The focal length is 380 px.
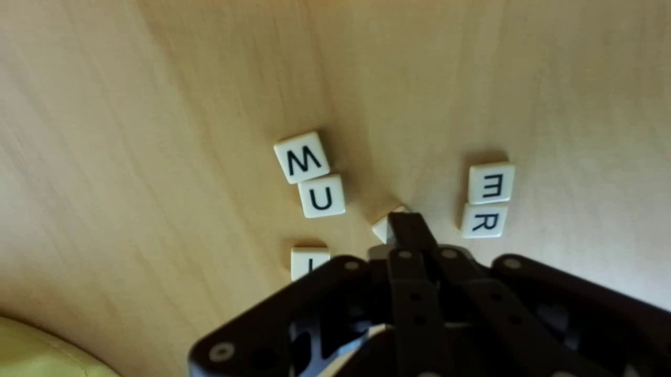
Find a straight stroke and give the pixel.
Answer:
[308,260]

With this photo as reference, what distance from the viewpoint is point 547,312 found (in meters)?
0.113

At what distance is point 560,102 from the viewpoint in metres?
0.155

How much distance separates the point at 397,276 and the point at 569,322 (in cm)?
4.9

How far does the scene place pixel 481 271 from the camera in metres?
0.120

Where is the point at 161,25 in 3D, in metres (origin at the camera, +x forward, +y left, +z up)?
(0.134, 0.062, 0.058)

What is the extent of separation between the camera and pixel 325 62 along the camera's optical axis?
0.143 meters

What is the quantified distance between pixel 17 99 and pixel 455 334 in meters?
0.171

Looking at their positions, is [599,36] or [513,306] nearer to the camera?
[513,306]

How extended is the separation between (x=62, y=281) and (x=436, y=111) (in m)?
0.193

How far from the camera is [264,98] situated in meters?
0.148

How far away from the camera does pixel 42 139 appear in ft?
0.498

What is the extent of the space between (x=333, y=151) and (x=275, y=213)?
1.57 inches

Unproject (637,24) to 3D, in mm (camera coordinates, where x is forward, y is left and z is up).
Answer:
(141, -110, 61)

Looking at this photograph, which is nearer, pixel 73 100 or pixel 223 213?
pixel 73 100

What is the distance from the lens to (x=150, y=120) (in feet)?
0.493

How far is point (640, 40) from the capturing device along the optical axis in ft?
0.472

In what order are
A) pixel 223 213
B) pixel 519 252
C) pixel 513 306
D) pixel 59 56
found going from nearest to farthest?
pixel 513 306, pixel 59 56, pixel 223 213, pixel 519 252
